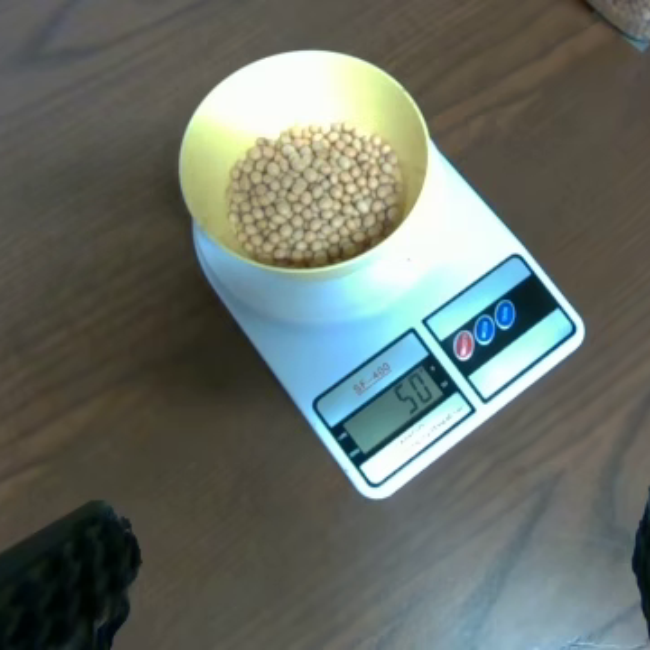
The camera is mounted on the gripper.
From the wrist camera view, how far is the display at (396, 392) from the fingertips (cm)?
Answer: 21.4 centimetres
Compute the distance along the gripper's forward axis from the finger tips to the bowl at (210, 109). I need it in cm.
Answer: 23.5 centimetres
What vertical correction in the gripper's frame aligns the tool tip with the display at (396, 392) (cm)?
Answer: down by 9.5 centimetres
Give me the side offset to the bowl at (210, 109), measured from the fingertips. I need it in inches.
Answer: left by 3.4 inches
